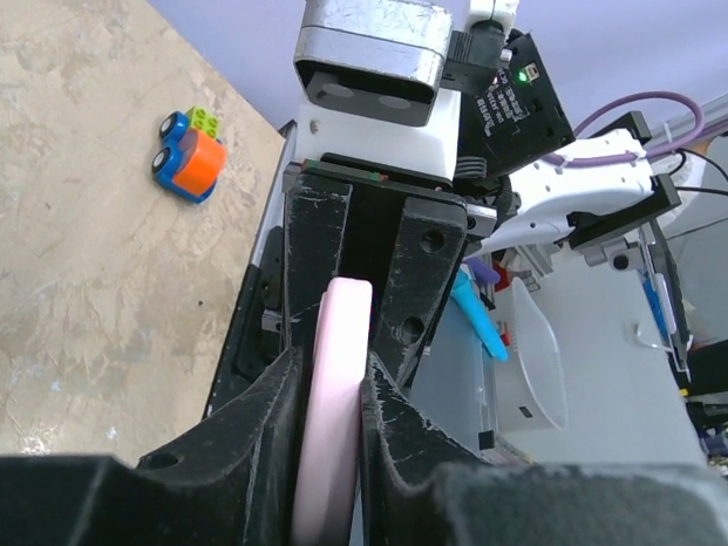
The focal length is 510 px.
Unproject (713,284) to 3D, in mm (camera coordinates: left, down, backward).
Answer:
(-1860, 59, -2685)

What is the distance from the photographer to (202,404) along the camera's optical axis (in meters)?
0.446

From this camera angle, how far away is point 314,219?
6.83 inches

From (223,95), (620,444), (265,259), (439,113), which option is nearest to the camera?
(439,113)

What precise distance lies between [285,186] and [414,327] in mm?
71

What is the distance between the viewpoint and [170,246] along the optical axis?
48.2 centimetres

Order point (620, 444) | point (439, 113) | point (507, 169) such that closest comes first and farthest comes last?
1. point (439, 113)
2. point (507, 169)
3. point (620, 444)

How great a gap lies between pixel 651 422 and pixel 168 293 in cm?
236.4

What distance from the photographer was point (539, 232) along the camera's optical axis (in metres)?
0.498

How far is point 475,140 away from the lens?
0.237 metres

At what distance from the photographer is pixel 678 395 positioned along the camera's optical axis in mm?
2222

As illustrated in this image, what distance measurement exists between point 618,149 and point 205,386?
1.341 ft

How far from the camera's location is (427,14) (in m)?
0.136

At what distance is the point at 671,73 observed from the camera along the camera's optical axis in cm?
62.3

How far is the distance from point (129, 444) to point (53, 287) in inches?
5.24

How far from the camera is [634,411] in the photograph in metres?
2.276

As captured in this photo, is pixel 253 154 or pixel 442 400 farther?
pixel 442 400

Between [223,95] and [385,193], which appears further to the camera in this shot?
[223,95]

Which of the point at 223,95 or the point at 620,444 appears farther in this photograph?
the point at 620,444

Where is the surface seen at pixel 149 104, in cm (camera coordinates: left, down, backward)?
(22.6, -17.7, -52.6)

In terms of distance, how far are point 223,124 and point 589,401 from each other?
7.637ft

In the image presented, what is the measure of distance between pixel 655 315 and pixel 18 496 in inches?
112.83

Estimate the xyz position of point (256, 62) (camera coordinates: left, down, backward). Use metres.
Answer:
(0.143, -0.277, -0.661)
